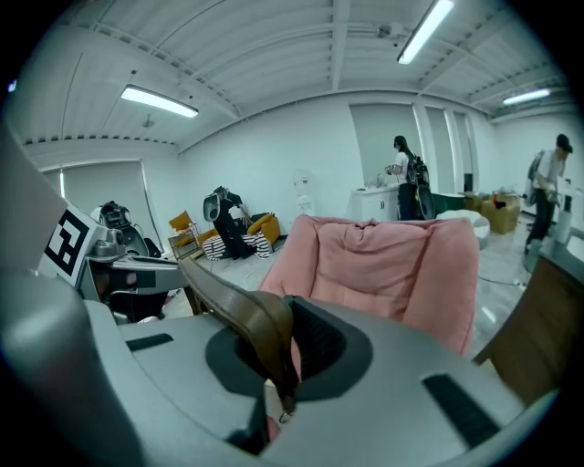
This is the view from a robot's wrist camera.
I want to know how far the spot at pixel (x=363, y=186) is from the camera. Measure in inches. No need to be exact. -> About 91 in from the camera.
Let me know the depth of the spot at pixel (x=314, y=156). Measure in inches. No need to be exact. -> 91 in, roughly.
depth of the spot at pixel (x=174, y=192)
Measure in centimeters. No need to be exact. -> 259 cm from the camera.
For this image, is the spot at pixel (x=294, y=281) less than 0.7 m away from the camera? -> Yes
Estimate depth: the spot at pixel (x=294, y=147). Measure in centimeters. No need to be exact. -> Maybe 233 cm.
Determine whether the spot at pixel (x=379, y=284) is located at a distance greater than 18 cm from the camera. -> Yes
